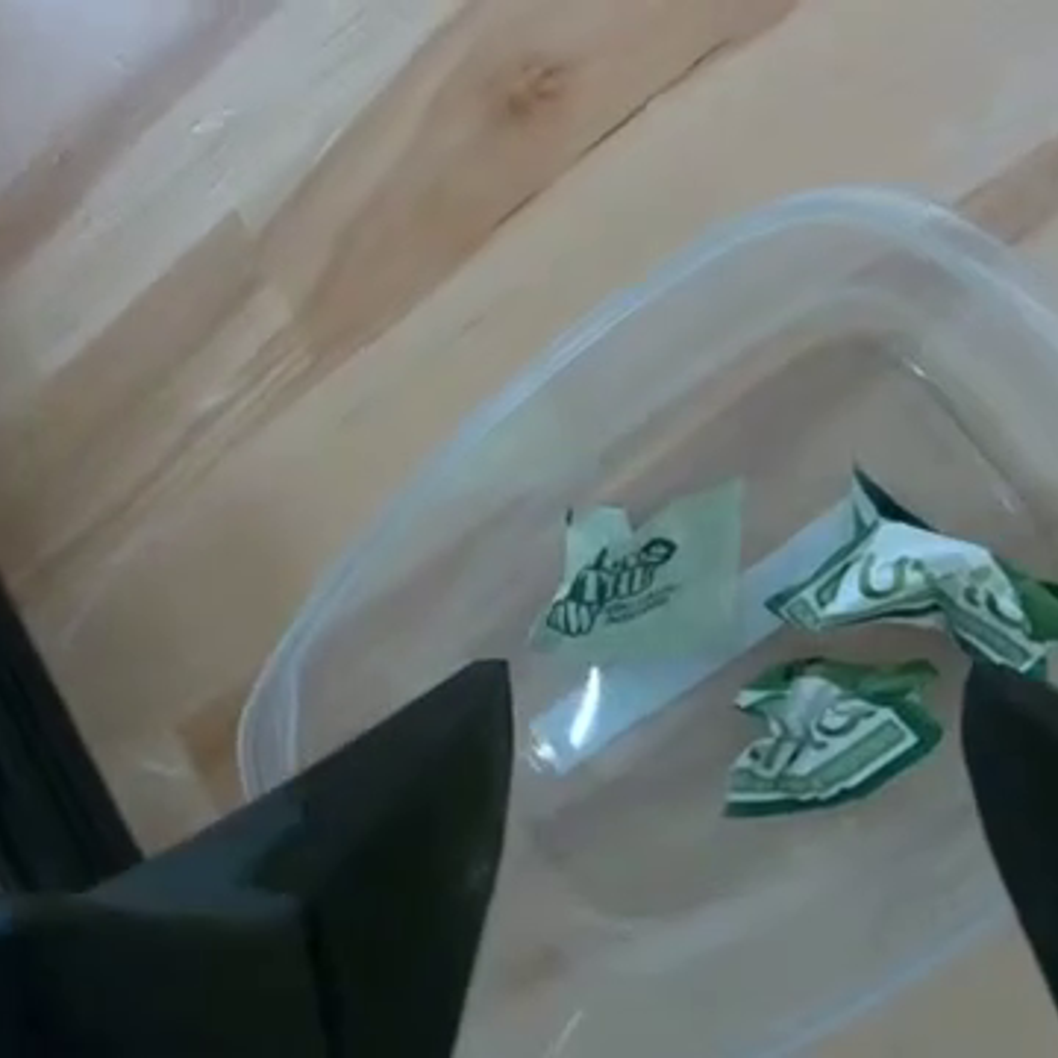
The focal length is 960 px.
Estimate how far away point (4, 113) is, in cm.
25.3
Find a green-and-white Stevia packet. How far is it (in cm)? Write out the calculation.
Position in the image: (642, 603)
Opposite edges: (554, 597), (738, 561)
Apparent size = √((738 - 554)² + (597 - 561)²) = 187 px
Real size ≈ 3.7 cm
Distance = focal length × real size / apparent size = 960 × 3.7 / 187 = 19.0 cm
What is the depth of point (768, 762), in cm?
17.5
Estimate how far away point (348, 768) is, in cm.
7.7
